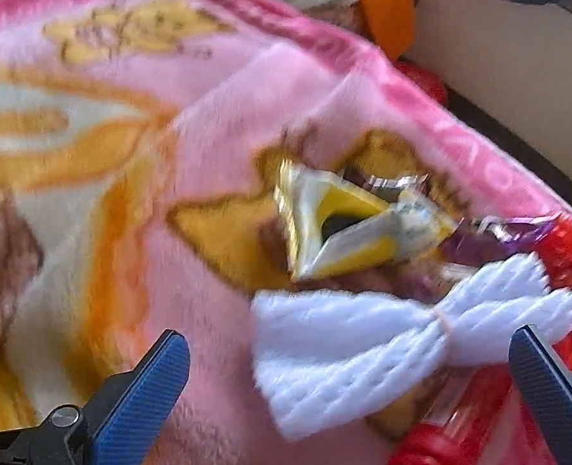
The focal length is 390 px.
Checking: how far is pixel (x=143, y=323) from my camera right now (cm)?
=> 15.9 cm.
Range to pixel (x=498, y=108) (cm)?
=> 134.2 cm.
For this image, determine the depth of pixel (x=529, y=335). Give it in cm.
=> 9.2 cm.
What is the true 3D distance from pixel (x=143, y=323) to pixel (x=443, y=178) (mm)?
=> 242 mm.
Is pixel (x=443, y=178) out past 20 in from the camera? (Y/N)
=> N.
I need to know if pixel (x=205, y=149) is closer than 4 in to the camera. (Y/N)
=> N.
